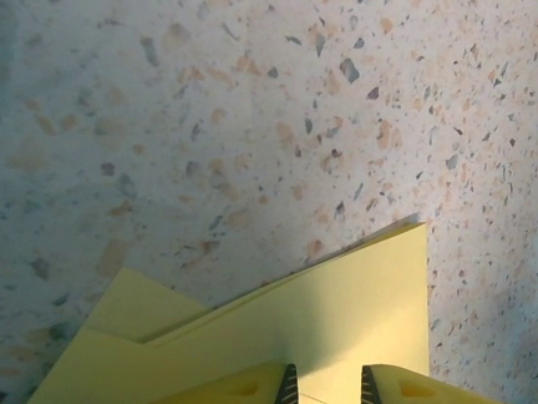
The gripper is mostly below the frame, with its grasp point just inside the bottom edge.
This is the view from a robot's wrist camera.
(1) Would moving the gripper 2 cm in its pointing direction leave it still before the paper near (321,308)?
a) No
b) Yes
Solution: a
